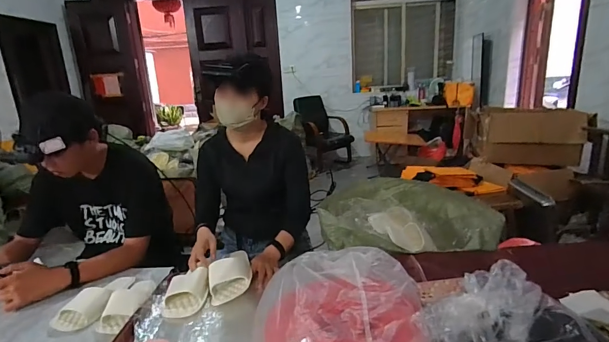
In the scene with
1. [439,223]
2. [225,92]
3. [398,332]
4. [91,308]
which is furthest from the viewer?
[439,223]

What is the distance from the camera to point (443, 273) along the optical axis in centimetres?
100.9

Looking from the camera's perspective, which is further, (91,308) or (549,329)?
(91,308)

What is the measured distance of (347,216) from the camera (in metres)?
1.245

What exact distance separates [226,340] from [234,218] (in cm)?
69.0

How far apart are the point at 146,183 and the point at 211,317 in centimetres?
74.0

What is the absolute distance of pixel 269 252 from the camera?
111.6cm

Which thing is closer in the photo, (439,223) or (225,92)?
(225,92)

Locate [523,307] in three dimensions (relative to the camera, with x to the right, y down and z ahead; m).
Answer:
(0.377, 0.235, 0.599)

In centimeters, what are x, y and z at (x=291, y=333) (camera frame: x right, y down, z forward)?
(-2.2, 28.1, 60.1)

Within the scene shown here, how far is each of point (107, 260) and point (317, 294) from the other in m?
0.810

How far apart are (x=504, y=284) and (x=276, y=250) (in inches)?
26.76

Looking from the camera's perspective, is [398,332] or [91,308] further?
[91,308]

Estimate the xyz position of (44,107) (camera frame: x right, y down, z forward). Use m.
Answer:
(-0.777, -0.189, 1.040)

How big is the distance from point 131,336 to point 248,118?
2.329 ft

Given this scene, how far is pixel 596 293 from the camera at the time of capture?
2.692ft

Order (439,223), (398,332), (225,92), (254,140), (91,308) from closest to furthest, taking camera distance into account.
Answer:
(398,332) < (91,308) < (225,92) < (254,140) < (439,223)

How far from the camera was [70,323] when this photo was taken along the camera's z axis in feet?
2.853

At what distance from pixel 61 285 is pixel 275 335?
30.73 inches

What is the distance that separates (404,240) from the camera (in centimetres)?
116.9

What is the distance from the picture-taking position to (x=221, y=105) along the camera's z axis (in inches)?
43.95

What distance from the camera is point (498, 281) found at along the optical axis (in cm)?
64.6

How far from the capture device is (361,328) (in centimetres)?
60.2
